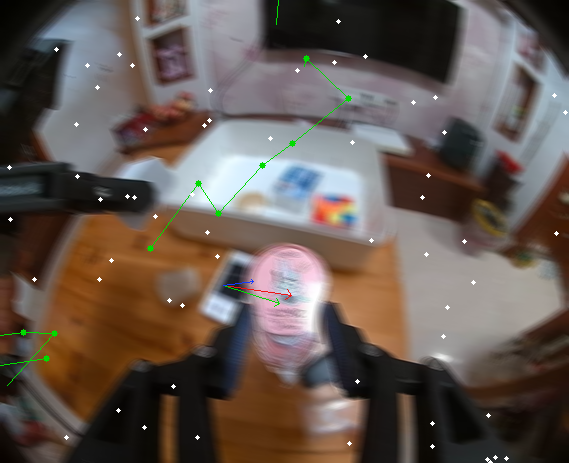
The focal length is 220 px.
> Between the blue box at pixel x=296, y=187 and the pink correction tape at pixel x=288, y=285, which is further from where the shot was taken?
The blue box
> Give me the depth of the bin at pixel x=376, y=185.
28.8 centimetres
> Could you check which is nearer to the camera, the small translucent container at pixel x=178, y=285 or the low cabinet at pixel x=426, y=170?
The small translucent container
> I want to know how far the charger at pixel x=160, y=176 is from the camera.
11.1 centimetres
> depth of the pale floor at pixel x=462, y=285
93.9 centimetres
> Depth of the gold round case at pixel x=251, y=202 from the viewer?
33.2 centimetres
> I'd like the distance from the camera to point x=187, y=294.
24.5 centimetres
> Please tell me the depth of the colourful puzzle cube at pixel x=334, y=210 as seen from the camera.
27.0 centimetres
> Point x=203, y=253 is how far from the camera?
30.0 centimetres
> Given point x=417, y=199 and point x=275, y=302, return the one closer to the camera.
Point x=275, y=302
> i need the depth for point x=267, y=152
40.6 centimetres
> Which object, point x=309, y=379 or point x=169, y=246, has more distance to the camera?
Point x=169, y=246
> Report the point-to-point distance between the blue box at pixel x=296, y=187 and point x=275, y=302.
25.3 centimetres
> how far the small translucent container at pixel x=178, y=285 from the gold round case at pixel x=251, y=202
16.5 centimetres
